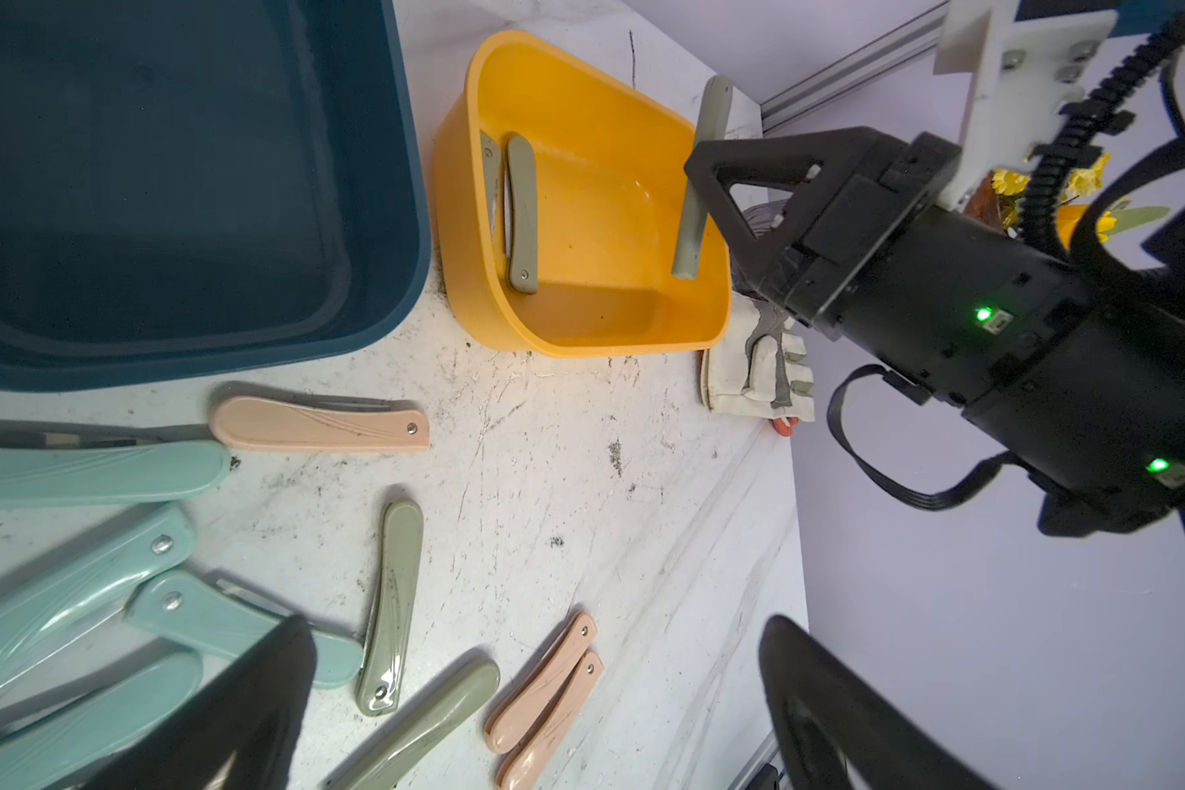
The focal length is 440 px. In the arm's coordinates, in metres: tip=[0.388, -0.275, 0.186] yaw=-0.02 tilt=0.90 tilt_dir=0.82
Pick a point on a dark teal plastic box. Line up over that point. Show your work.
Dark teal plastic box: pixel (159, 205)
Going straight down, the gripper lands at: (328, 541)
Gap right in the picture ≈ -0.077 m
Gap up in the picture ≈ 0.134 m
Picture right, in the arm's axes = (cos(yaw), sin(yaw)) = (cos(-0.02), sin(-0.02)) = (1.000, -0.020)
Picture up, in the arm's axes = (-sin(yaw), cos(yaw)) = (0.020, 1.000)
Move = gap right × picture right + gap up × picture up = -0.077 × (1.000, -0.020) + 0.134 × (0.020, 1.000) = (-0.074, 0.136) m
Target = tip + move = (0.388, -0.275) + (-0.074, 0.136) = (0.314, -0.139) m
Length of the move = √((-0.074)² + 0.136²) = 0.155 m
Lined up already (within 0.02 m)? 0.155 ≥ 0.02, so no
